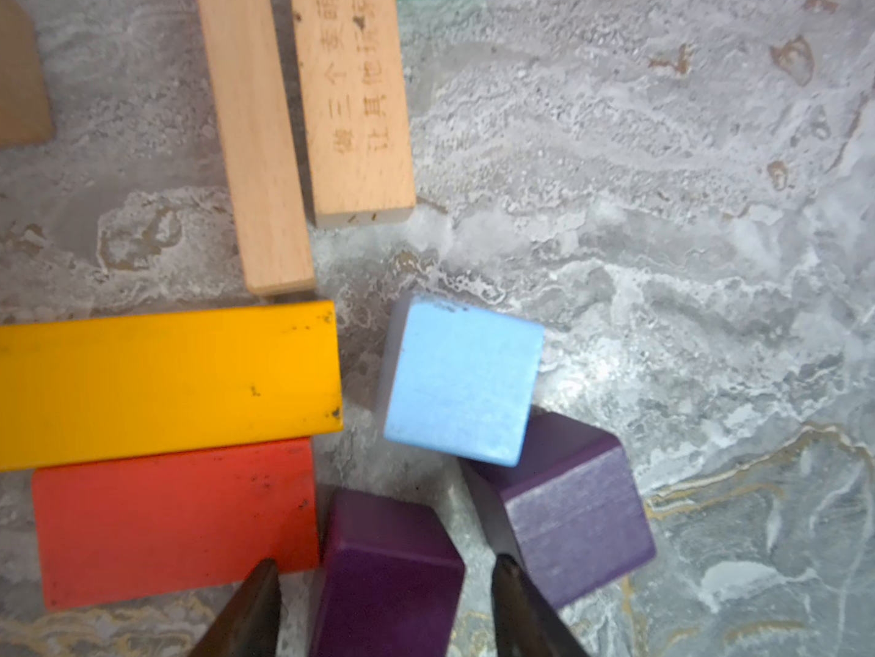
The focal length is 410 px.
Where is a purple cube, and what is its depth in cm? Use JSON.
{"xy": [394, 568], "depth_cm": 8.6}
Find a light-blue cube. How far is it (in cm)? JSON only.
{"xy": [459, 370], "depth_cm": 8.6}
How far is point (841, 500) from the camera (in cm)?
13.6
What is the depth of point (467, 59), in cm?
11.5
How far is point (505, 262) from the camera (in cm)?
11.8
